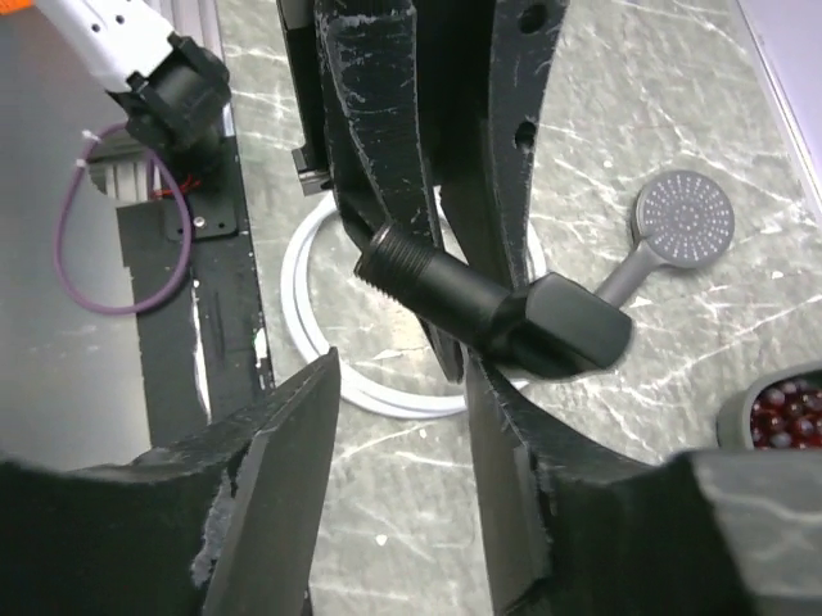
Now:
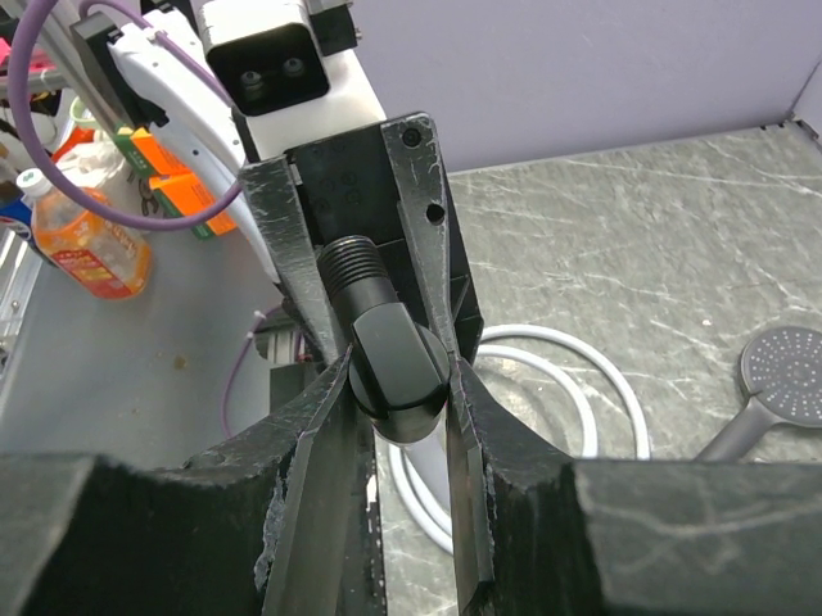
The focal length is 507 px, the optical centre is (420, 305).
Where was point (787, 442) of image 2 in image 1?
[664, 281]
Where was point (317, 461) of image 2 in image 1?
on the gripper
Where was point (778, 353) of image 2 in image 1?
[670, 197]
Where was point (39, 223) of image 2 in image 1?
out of view
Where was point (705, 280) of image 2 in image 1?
[610, 118]
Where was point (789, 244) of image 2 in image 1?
[688, 85]
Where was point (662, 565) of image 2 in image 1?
on the gripper
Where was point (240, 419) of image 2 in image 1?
[84, 270]
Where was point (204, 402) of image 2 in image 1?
[28, 250]
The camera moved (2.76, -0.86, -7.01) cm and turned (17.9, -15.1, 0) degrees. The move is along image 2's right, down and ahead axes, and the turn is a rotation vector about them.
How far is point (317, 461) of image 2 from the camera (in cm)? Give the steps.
Same point in image 1: it moves with the camera, so can't triangulate
Depth by eye ≈ 8.8 cm
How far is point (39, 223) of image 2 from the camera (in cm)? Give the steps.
Same point in image 1: out of view, so can't triangulate
Depth by eye ≈ 61.6 cm
